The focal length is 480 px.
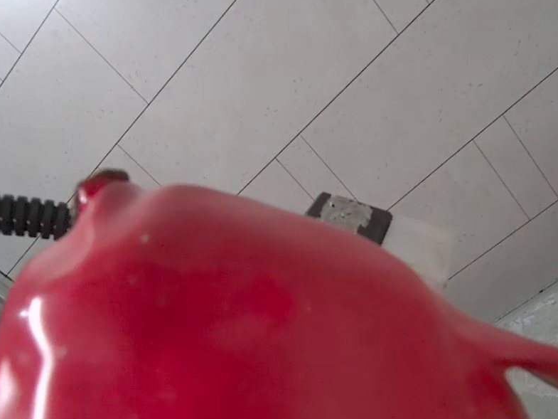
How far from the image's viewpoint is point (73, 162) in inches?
24.03

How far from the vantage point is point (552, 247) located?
0.56 m

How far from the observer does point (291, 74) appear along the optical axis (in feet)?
1.73

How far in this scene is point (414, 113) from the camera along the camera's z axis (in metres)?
0.52

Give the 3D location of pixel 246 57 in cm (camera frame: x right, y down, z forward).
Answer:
(-3.3, -14.8, 52.7)

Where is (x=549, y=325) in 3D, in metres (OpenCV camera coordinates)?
(0.290, 0.117, 0.480)

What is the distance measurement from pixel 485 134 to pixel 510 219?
107 millimetres

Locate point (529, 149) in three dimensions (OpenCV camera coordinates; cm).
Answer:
(28.2, -6.1, 51.9)

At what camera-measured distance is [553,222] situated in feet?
1.80

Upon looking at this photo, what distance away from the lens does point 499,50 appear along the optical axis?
0.49 metres

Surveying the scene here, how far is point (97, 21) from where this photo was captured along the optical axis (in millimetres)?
538

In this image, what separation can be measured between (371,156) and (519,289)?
25.8 cm

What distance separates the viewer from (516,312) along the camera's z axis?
1.730 ft

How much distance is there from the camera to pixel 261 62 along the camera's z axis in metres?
0.53

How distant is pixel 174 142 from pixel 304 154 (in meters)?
0.15
